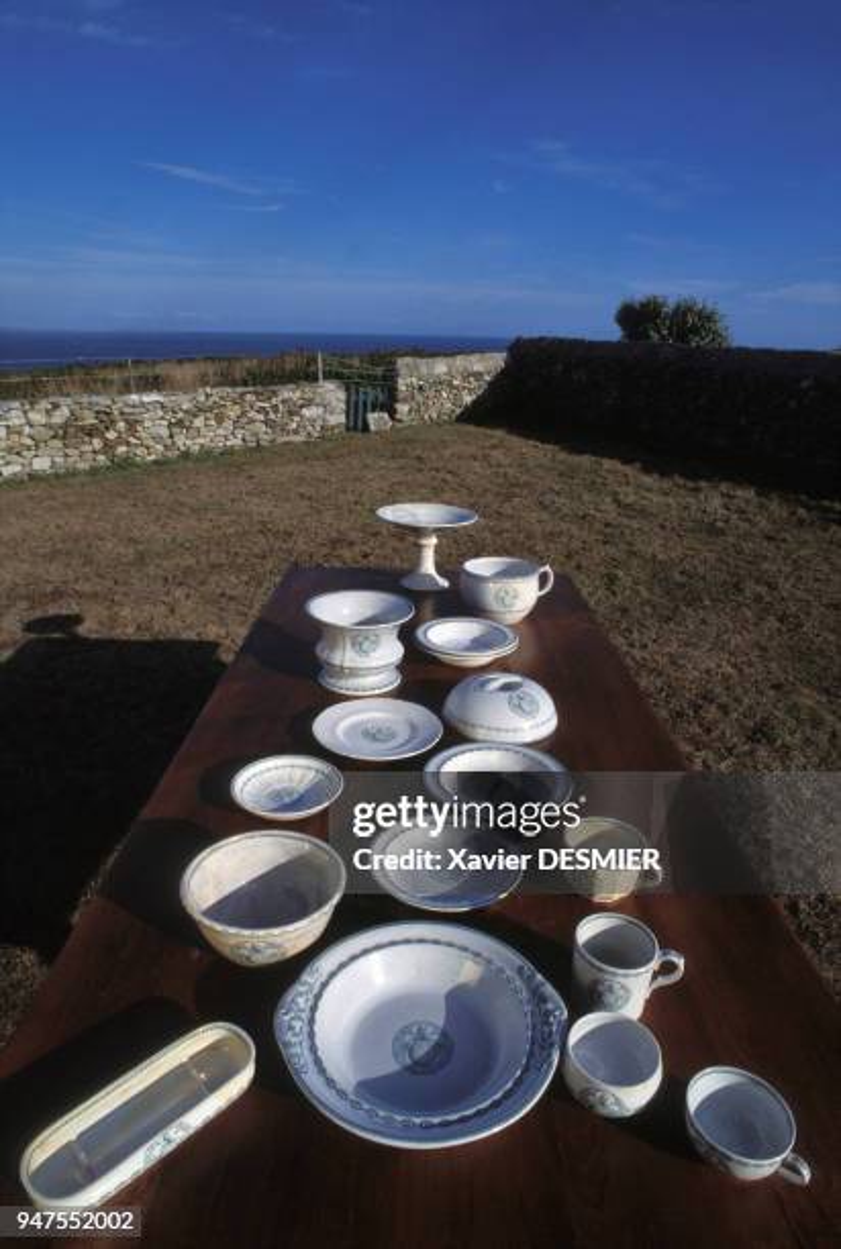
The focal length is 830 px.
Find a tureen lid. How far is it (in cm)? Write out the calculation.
Location: (501, 709)
Edges: (443, 705), (556, 713)
Size in the image = sqrt((556 - 443)^2 + (713 - 705)^2) = 113 px
Real size: about 20.4 cm
Depth = focal length * real size / size in the image = 830 * 20.4 / 113 = 149.8 cm
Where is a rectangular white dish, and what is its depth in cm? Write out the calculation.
Location: (137, 1119)
Edges: (29, 1194), (250, 1039)
Size in the image = sqrt((250 - 29)^2 + (1194 - 1039)^2) = 270 px
Real size: about 27.6 cm
Depth = focal length * real size / size in the image = 830 * 27.6 / 270 = 84.8 cm
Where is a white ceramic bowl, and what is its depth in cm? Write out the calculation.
Location: (421, 1033)
Edges: (276, 1029), (562, 1039)
Size in the image = sqrt((562 - 276)^2 + (1039 - 1029)^2) = 286 px
Real size: about 33.1 cm
Depth = focal length * real size / size in the image = 830 * 33.1 / 286 = 96.1 cm
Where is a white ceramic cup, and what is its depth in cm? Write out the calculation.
Location: (744, 1125)
Edges: (693, 1078), (807, 1182)
Size in the image = sqrt((807 - 693)^2 + (1182 - 1078)^2) = 154 px
Real size: about 16.1 cm
Depth = focal length * real size / size in the image = 830 * 16.1 / 154 = 86.8 cm
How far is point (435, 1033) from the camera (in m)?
0.976
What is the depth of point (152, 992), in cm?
100.4
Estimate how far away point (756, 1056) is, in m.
0.947
